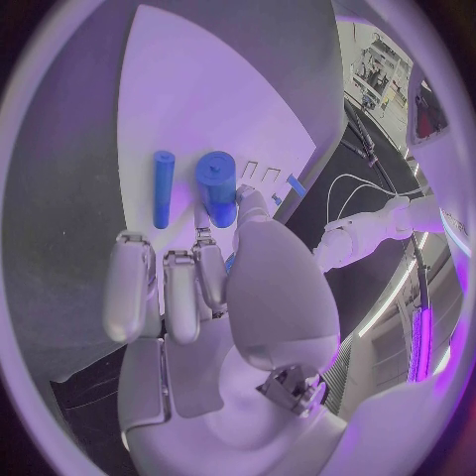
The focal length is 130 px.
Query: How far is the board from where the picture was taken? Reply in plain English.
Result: Its depth is about 0.065 m.
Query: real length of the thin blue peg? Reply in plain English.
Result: That's around 0.049 m.
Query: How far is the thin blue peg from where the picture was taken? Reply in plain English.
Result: Approximately 0.080 m.
